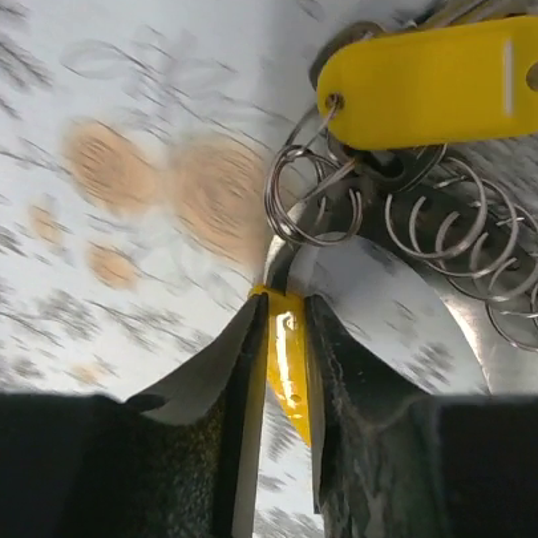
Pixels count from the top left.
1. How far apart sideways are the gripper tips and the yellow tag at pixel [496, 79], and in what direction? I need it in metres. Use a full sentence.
Measured sideways from the fingers, the position of the yellow tag at pixel [496, 79] is 0.038 m to the right.
